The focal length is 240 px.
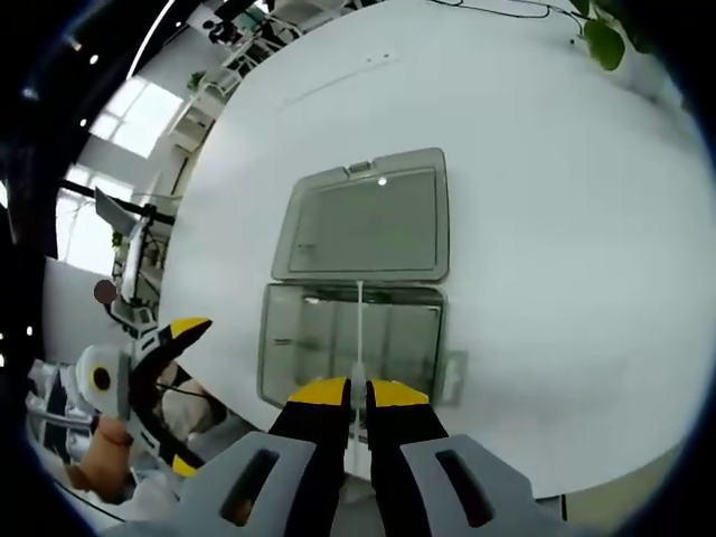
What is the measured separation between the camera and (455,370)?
0.539 ft

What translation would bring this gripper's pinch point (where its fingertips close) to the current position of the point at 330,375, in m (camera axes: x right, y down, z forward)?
(-0.032, 0.038, 0.090)

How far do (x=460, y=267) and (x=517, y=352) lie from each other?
3.29 inches

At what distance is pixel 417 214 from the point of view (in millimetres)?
180

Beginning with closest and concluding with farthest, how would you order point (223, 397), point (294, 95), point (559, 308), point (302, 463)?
point (302, 463)
point (559, 308)
point (223, 397)
point (294, 95)

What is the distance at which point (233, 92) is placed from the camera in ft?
7.691

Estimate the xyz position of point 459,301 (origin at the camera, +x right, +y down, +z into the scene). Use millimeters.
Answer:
(79, 22, 175)

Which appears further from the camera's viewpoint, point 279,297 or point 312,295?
point 312,295

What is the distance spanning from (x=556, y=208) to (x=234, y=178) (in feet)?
1.698

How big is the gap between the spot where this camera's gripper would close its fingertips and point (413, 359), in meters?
0.069

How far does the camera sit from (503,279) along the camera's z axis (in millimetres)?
160

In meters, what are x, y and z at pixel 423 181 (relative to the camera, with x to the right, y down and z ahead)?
(0.054, -0.077, 0.183)

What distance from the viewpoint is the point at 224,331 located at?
319mm

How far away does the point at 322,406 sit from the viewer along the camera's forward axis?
79mm

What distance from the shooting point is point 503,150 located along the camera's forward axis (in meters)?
0.173

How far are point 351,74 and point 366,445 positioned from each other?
0.535 metres

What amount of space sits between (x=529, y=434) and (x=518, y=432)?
12 mm

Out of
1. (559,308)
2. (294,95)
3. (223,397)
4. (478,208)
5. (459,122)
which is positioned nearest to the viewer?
(559,308)

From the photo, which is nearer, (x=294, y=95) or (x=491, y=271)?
(x=491, y=271)

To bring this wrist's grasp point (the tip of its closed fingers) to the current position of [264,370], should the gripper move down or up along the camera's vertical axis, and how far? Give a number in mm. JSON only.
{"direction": "down", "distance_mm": 33}

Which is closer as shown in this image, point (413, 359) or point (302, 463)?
point (302, 463)

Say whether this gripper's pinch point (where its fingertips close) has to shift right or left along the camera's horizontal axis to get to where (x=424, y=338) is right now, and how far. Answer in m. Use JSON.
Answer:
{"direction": "right", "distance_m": 0.049}

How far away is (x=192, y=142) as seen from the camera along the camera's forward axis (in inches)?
120.17

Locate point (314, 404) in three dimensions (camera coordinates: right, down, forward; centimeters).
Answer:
(-1.7, 5.0, 8.0)

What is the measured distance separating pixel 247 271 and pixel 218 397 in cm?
22.5

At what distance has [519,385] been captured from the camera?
0.445ft

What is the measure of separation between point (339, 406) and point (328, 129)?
0.340m
